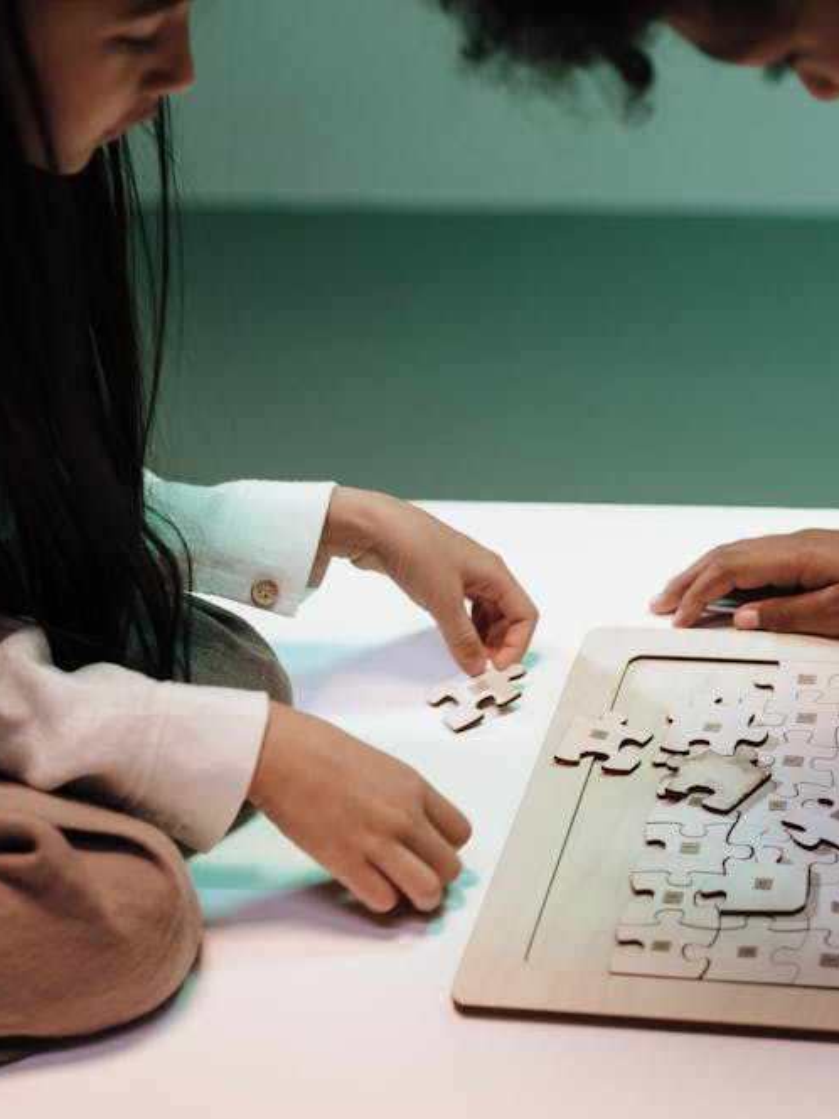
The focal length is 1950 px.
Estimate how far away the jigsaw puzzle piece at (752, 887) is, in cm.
115.8
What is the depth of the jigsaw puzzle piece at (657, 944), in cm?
112.8
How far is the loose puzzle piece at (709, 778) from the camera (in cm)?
126.0
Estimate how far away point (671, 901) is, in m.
1.155
